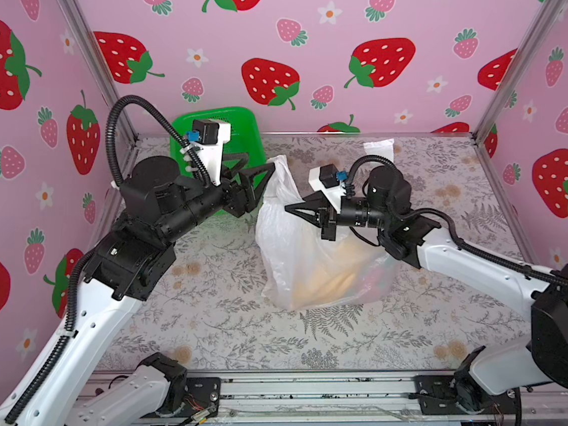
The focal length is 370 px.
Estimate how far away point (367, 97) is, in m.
1.165
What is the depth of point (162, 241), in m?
0.469
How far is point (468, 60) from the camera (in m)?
1.067
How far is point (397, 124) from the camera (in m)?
1.247
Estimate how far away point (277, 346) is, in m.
0.820
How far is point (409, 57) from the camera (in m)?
1.065
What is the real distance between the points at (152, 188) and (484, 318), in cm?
82.3
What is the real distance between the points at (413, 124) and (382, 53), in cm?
31.7
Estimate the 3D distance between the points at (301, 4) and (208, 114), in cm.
45.3
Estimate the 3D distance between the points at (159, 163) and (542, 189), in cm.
98.6
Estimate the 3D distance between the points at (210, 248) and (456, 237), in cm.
62.9
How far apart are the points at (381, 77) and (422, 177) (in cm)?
33.4
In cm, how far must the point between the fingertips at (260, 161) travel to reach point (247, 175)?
9.1
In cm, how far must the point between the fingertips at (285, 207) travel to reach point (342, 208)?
11.4
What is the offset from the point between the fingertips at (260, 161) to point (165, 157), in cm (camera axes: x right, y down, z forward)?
-11.2, -0.2, -14.7
